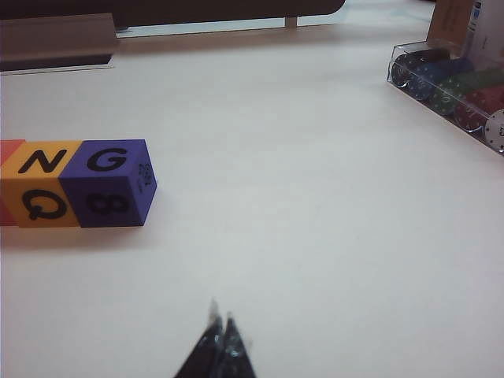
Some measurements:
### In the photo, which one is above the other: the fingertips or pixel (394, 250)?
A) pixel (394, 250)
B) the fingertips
A) pixel (394, 250)

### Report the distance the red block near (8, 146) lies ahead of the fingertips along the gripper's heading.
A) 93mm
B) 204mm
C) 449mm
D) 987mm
B) 204mm

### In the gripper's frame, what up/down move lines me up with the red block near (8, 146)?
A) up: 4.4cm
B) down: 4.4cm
B) down: 4.4cm

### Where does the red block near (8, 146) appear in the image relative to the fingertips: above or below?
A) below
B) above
B) above

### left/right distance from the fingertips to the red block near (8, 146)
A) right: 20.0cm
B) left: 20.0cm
B) left: 20.0cm

